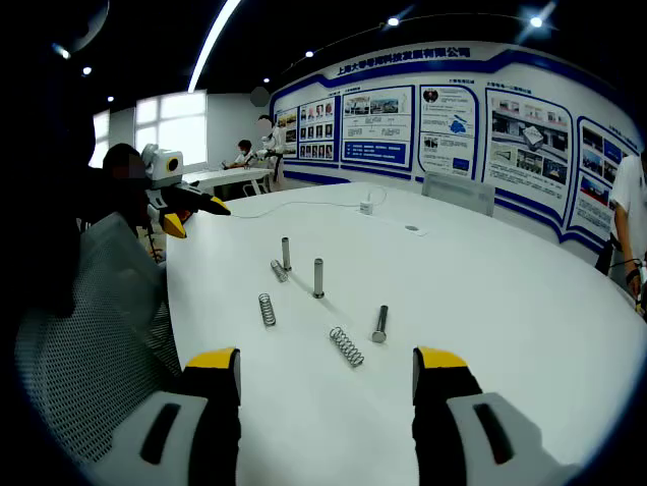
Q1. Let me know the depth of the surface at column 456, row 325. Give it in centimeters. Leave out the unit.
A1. 23.5

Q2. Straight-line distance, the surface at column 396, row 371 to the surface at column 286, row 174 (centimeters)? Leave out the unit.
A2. 447.2

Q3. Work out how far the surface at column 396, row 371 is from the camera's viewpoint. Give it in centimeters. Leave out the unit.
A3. 18.4

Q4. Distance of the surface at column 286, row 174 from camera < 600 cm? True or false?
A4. true

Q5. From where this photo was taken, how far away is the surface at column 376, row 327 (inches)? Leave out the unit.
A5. 9.2

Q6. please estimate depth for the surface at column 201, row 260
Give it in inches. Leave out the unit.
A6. 15.4

